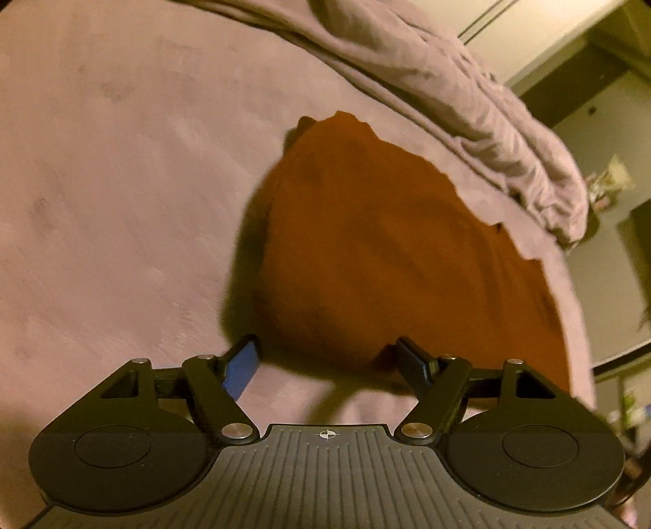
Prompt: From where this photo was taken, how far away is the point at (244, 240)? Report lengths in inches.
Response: Approx. 7.1 inches.

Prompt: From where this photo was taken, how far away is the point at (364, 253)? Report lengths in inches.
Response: Approx. 7.1 inches.

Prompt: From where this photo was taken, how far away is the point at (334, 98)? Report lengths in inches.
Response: Approx. 13.2 inches.

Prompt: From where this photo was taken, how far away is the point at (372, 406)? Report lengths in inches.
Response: Approx. 6.8 inches.

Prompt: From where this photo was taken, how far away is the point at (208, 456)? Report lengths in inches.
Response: Approx. 2.1 inches.

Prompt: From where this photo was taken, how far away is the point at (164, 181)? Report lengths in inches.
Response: Approx. 6.6 inches.

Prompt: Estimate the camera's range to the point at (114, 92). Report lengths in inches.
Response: Approx. 6.6 inches.

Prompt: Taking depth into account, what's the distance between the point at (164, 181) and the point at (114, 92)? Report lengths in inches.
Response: Approx. 4.2 inches.

